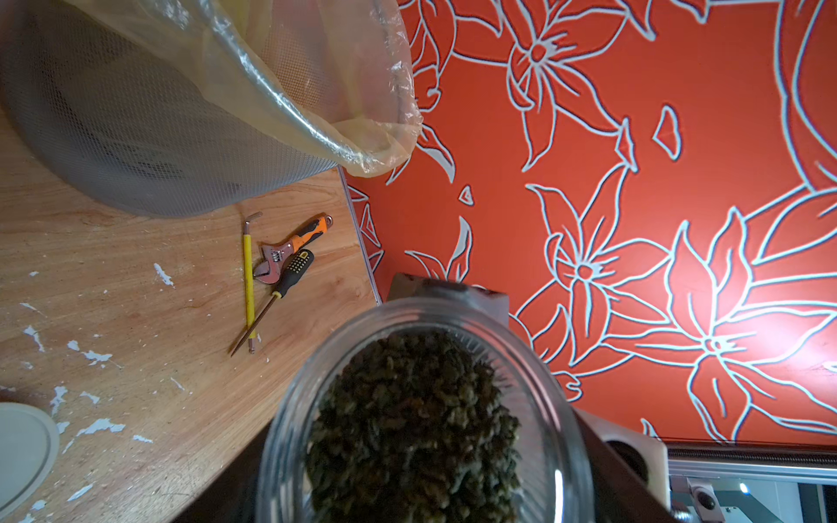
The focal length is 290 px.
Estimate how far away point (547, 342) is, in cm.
65.7
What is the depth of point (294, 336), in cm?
47.9
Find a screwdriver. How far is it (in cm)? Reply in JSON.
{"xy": [301, 262], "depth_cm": 48.9}
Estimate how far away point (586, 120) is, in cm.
55.2
